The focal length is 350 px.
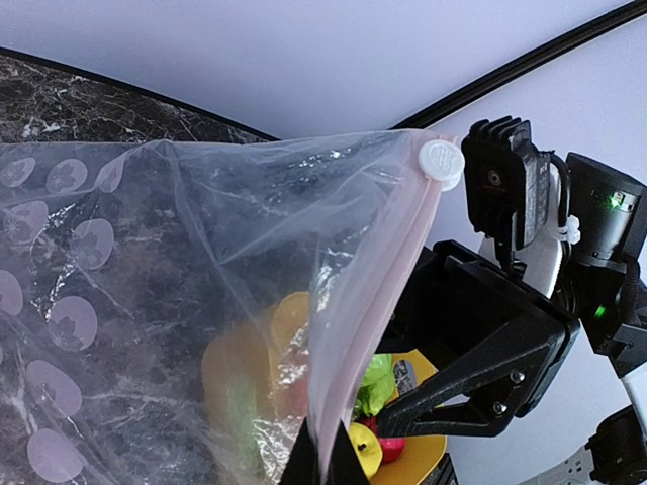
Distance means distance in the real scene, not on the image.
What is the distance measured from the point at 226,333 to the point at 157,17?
14.16 inches

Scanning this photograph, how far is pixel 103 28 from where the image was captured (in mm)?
291

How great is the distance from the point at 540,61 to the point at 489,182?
27.29 inches

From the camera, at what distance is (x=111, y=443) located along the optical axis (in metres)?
0.21

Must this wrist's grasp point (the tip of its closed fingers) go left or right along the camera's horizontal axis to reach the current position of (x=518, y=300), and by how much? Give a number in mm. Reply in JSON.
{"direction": "right", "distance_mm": 91}

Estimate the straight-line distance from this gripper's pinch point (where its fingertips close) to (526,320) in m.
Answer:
0.10

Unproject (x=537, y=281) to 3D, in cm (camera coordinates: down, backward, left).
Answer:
(2.0, -15.7, -11.8)

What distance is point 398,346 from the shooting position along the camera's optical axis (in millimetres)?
194

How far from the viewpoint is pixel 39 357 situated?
7.61 inches

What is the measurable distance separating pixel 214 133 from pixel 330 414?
464mm

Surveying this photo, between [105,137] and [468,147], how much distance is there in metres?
0.35

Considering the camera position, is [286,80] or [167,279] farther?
[286,80]

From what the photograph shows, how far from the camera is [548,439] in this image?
541 mm

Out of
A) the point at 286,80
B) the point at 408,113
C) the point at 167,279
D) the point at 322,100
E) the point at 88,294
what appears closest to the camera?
the point at 88,294

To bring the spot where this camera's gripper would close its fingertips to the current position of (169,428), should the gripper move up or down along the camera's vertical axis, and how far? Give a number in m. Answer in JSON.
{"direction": "down", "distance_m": 0.103}

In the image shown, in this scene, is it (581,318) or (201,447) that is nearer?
(581,318)

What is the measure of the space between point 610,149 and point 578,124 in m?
0.08

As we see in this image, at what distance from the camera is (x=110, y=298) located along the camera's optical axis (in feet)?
0.86

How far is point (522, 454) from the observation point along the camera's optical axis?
0.57 metres

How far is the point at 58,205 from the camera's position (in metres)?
0.25

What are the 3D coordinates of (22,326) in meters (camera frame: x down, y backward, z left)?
(0.063, -0.192, 0.221)

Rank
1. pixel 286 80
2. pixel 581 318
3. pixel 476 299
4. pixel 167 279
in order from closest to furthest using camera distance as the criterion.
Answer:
pixel 476 299
pixel 581 318
pixel 167 279
pixel 286 80

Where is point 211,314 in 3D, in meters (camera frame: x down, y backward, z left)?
(0.069, -0.321, 0.100)

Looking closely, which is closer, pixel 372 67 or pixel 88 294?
pixel 88 294

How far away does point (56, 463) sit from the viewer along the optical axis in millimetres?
164

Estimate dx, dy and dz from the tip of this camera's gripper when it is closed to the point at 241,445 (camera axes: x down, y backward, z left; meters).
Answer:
(0.125, -0.176, 0.068)

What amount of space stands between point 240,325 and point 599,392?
2.343 feet
